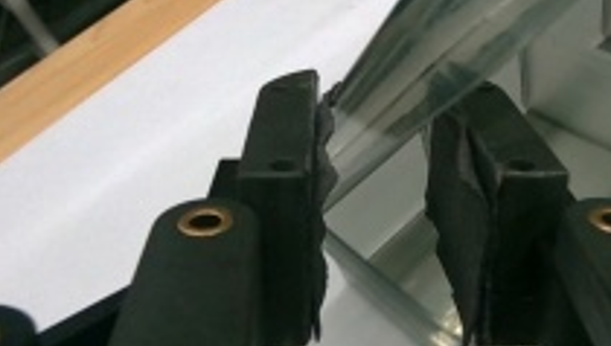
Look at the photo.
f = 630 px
Input: Of the two, pixel [13, 207] and pixel [466, 77], which is closest to the camera?
Output: pixel [466, 77]
Input: How far is pixel [490, 327] from pixel [158, 50]? Give it in centimetres. Round it.
Output: 28
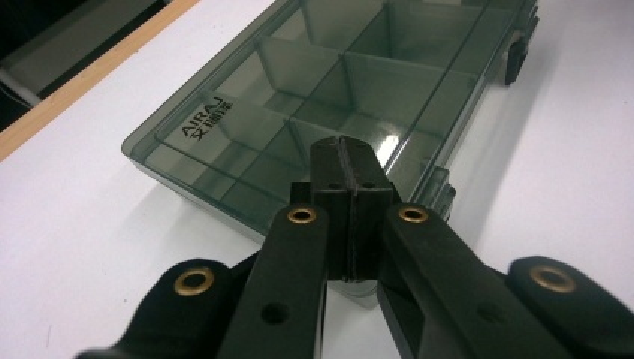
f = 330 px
Input: Of the two, pixel [356, 232] and pixel [123, 234], which is closest to the camera?
Output: pixel [356, 232]
Input: How far is pixel [296, 253] from pixel [130, 17]? Give it in centimetres. Round it.
Output: 186
